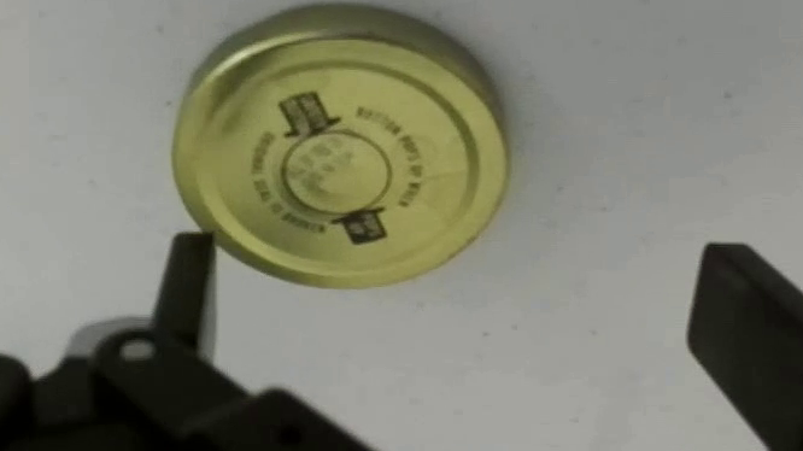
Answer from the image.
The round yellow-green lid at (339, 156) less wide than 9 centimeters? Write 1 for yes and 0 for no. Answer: 1
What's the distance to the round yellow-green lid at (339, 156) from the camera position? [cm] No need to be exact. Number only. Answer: 17
